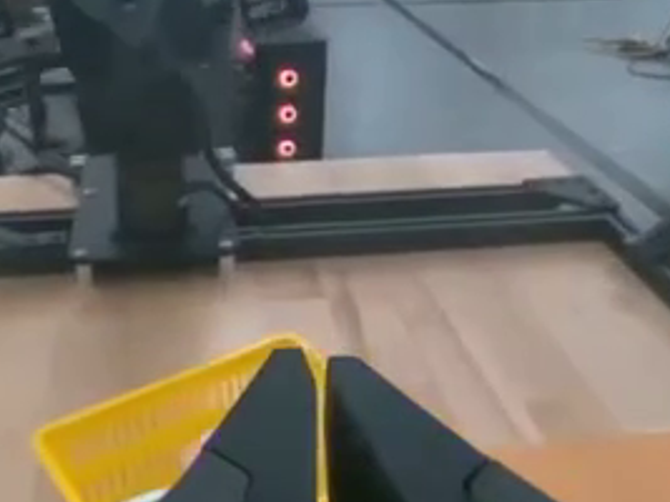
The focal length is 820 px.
Along the viewing direction, how far away is the surface at 668,134? (in metres) 3.49
Along the viewing direction, how far away is the surface at 169,264? (in metres) 0.61
Along the viewing direction, how far away is the surface at 460,48? (in metres) 4.38
